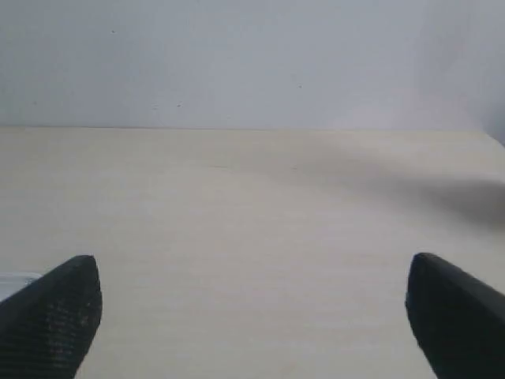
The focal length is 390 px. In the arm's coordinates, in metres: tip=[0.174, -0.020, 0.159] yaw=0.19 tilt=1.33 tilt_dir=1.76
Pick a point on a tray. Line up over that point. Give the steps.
Tray: at (15, 279)
Spot straight below the gripper: below the picture
Gap right in the picture ≈ -0.217 m
Gap up in the picture ≈ 0.168 m
Picture right, in the arm's axes = (cos(yaw), sin(yaw)) = (cos(0.19), sin(0.19)) = (0.982, 0.189)
Picture up, in the arm's axes = (-sin(yaw), cos(yaw)) = (-0.189, 0.982)
Move = gap right · picture right + gap up · picture up = -0.217 · (0.982, 0.189) + 0.168 · (-0.189, 0.982) = (-0.245, 0.124) m
Goal = tip + move = (0.174, -0.020) + (-0.245, 0.124) = (-0.071, 0.104) m
Length of the move = √((-0.245)² + 0.124²) = 0.275 m
Lined up to begin with (within 0.02 m)? 0.275 ≥ 0.02, so no
